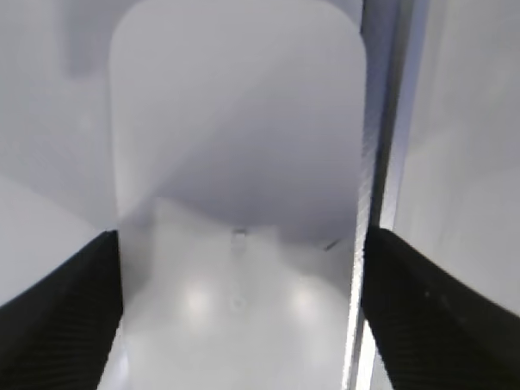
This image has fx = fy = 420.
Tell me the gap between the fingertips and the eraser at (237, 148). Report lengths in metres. Approximately 0.033 m.
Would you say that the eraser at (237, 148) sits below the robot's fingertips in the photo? No.
